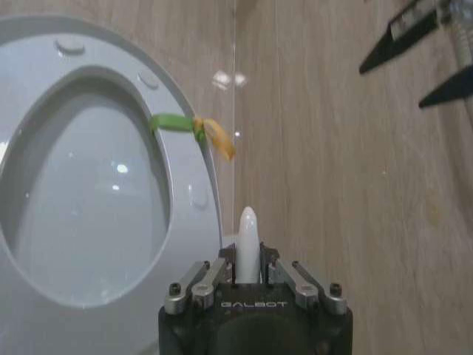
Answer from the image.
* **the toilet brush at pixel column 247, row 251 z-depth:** 188 millimeters
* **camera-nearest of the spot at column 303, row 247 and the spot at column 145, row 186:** the spot at column 145, row 186
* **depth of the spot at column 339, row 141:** 595 millimeters
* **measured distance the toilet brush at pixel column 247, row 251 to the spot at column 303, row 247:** 488 millimeters
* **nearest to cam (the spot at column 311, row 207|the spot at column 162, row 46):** the spot at column 311, row 207
